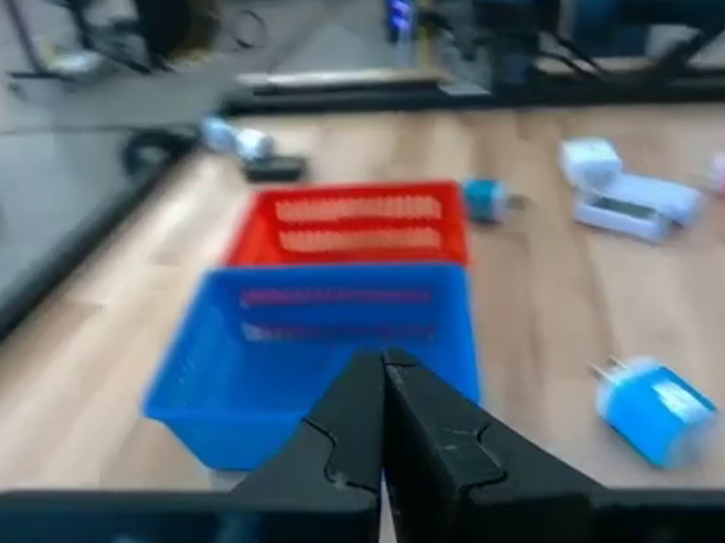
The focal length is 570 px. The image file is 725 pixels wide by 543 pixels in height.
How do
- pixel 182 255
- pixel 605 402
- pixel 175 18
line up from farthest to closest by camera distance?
pixel 175 18 → pixel 182 255 → pixel 605 402

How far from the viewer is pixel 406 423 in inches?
3.15

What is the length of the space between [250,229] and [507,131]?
34.2cm

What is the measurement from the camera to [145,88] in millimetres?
3480

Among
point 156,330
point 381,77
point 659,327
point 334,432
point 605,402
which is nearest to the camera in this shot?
point 334,432

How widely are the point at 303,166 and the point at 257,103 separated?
0.212m

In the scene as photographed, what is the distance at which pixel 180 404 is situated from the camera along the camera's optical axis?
0.917 ft

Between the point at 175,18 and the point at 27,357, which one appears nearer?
the point at 27,357

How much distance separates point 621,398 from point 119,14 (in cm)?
424.8

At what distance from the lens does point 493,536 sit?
53 millimetres

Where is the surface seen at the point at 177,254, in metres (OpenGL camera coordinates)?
(-0.157, 0.015, -0.469)

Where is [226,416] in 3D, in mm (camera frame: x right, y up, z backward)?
(-61, -64, -247)

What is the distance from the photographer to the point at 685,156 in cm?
53.6

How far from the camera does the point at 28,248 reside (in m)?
2.031

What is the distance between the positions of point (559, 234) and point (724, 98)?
0.340 m

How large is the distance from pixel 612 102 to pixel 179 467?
598 mm

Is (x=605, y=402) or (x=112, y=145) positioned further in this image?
(x=112, y=145)

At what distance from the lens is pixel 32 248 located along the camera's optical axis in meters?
2.027

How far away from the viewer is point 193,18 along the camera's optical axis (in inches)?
140.10

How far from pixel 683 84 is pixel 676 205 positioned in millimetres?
277

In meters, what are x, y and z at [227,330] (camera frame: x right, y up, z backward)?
(-0.082, -0.036, -0.339)

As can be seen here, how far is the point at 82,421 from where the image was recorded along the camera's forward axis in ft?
1.060

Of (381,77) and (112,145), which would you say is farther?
(112,145)
